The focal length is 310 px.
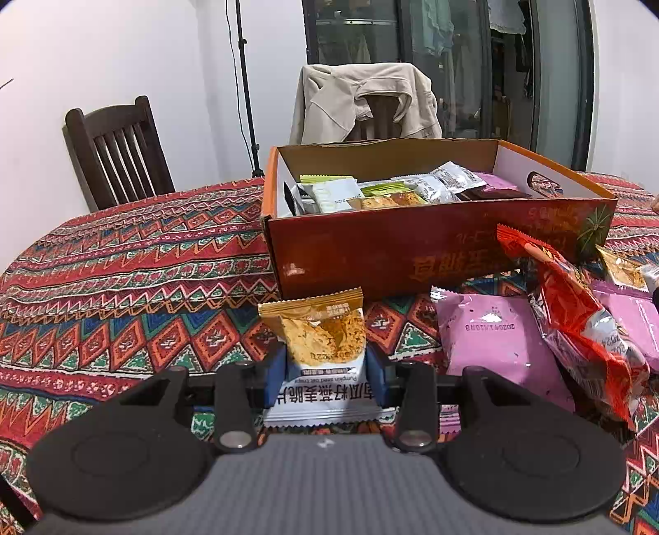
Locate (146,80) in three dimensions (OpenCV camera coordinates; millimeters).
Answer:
(-627, -672, 771)

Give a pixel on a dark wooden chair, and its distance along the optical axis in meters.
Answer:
(120,152), 0.646 meters

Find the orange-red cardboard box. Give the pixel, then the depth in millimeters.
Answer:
[412,255], 190 millimeters

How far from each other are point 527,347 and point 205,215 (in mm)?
370

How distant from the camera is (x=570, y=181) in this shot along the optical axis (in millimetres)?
253

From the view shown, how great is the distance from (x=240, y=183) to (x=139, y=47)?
0.828m

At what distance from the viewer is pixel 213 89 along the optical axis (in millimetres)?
1397

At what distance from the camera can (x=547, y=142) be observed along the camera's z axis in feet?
5.870

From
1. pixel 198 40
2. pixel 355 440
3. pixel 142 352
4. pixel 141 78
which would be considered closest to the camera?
pixel 355 440

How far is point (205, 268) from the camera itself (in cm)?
26.0

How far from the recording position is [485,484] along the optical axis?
0.041 m

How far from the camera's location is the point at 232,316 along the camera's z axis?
0.677 feet

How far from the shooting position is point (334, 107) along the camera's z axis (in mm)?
969

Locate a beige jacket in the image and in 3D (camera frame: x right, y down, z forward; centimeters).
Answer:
[362, 105], at (12.8, -61.0, 98.4)

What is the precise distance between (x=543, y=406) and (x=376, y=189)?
10.90 inches

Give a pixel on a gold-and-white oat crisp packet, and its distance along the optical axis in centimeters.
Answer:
(317, 329), 14.5 centimeters

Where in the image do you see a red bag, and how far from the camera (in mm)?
[577, 312], 113 mm

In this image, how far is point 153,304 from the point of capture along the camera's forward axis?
221 millimetres

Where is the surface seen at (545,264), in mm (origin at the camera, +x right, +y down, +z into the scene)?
(124, -6, 143)

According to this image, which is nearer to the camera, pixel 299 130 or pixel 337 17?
pixel 299 130

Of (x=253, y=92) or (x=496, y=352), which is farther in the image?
(x=253, y=92)

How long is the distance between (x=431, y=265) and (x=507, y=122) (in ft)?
12.778

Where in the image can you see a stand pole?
(246, 82)
